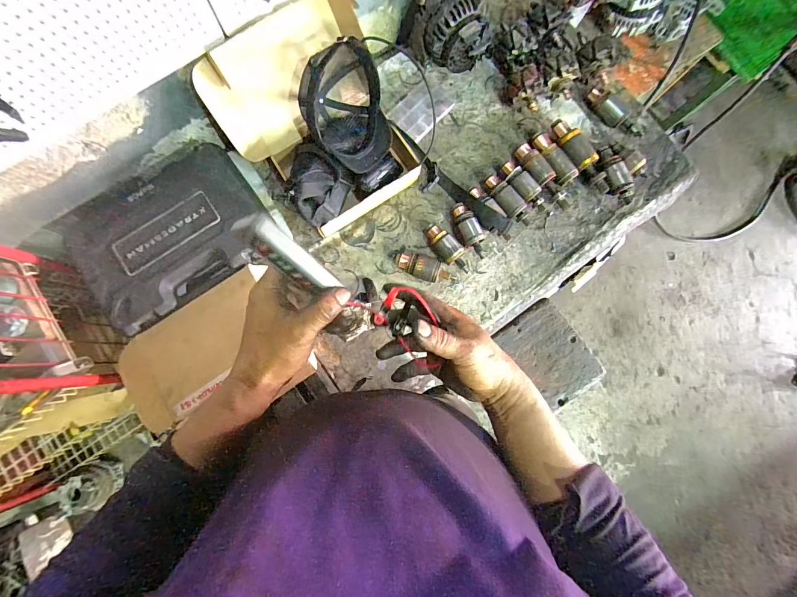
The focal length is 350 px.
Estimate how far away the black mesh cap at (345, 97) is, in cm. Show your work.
Endpoints: (331, 44), (361, 175)
Real span ≈ 28.3 cm
Span in the image = √((361 − 331)² + (175 − 44)²) = 134 px
Distance = focal length × real span / span in the image = 350 × 28.3 / 134 = 73.9 cm
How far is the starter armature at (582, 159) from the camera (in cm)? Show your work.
Endpoints: (555, 120), (605, 191)
Real span ≈ 20.9 cm
Span in the image = √((605 − 555)² + (191 − 120)²) = 87 px
Distance = focal length × real span / span in the image = 350 × 20.9 / 87 = 84.1 cm
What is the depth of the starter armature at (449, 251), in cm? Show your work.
Endpoints: (427, 227), (468, 272)
Real span ≈ 13.8 cm
Span in the image = √((468 − 427)² + (272 − 227)²) = 61 px
Distance = focal length × real span / span in the image = 350 × 13.8 / 61 = 79.2 cm
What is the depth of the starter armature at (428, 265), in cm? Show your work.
Endpoints: (393, 258), (456, 278)
Real span ≈ 14.8 cm
Span in the image = √((456 − 393)² + (278 − 258)²) = 66 px
Distance = focal length × real span / span in the image = 350 × 14.8 / 66 = 78.5 cm
